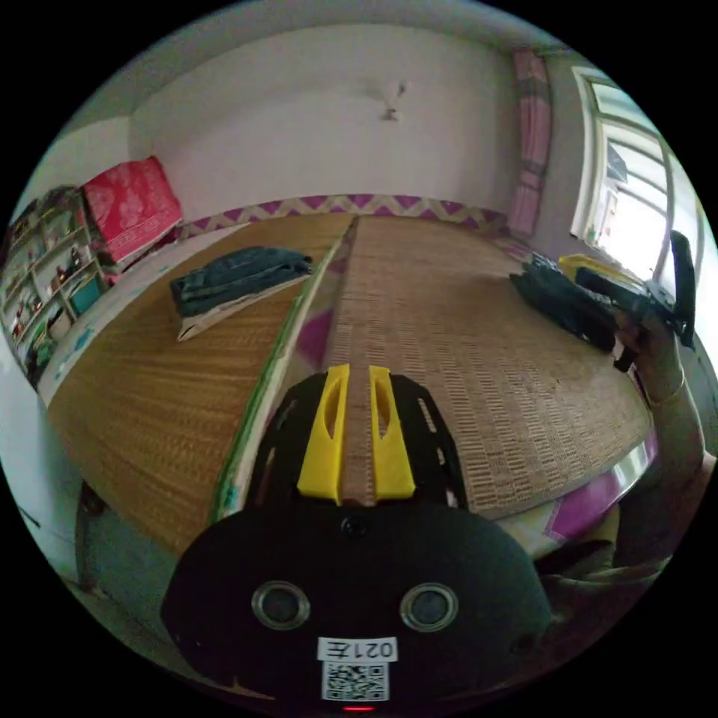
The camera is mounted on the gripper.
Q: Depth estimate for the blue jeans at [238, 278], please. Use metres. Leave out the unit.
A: 0.544
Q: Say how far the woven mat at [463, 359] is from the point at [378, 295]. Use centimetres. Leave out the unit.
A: 31.7
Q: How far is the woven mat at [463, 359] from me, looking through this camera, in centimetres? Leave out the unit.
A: 44.0
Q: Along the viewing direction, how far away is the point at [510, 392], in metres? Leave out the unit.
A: 0.377
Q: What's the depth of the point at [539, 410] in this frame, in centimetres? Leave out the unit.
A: 34.4
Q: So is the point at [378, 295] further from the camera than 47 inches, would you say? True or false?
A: False
